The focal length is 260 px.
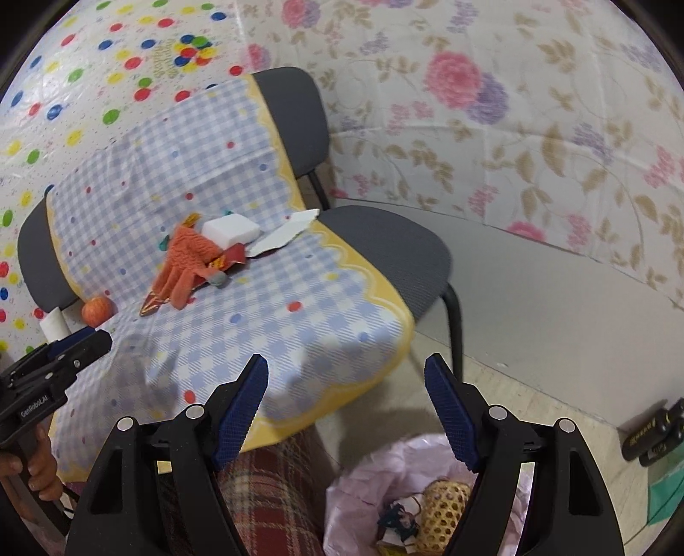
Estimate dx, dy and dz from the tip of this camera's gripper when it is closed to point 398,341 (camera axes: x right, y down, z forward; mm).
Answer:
(51, 11, 120)

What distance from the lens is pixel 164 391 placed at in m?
0.22

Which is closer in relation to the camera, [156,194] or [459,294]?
[156,194]

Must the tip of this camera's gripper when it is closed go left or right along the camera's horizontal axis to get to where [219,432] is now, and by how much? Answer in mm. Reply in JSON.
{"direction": "left", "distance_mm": 40}

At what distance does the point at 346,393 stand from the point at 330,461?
0.45m

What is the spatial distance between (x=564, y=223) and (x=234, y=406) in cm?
49.2

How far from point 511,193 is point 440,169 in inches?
5.78

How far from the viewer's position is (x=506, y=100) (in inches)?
10.66

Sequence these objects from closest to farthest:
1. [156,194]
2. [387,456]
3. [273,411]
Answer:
[273,411], [387,456], [156,194]

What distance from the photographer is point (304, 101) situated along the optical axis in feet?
1.44

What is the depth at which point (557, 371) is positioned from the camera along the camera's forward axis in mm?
457

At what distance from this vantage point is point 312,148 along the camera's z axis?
482mm

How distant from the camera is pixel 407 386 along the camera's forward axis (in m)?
0.67

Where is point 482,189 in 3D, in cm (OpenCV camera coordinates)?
(24.9, -18.6, 40.7)

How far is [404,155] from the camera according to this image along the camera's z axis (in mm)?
485

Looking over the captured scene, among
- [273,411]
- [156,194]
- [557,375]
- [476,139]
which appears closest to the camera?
[273,411]

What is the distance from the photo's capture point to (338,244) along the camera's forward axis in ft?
1.19

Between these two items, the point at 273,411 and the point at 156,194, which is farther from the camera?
the point at 156,194

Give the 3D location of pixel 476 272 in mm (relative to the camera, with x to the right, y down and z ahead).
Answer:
(286, -42, 523)

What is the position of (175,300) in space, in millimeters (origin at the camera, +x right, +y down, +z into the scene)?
(-237, 12, 316)

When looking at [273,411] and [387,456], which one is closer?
[273,411]

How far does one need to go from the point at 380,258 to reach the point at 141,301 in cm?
44.3

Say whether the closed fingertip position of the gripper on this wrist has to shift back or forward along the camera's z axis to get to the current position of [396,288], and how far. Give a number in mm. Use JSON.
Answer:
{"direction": "forward", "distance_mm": 134}

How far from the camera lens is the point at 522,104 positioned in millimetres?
256

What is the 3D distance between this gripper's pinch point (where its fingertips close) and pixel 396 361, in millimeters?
147

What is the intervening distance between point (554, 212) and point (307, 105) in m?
0.51

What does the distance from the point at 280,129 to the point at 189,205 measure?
23.7cm
